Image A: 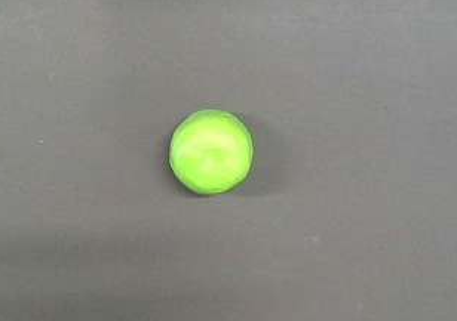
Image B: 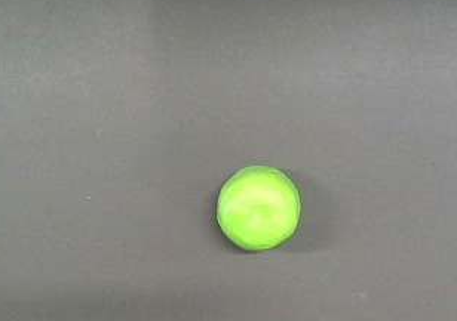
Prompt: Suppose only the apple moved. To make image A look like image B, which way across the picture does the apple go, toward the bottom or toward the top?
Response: Toward the bottom

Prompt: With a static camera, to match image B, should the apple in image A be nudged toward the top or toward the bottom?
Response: Toward the bottom

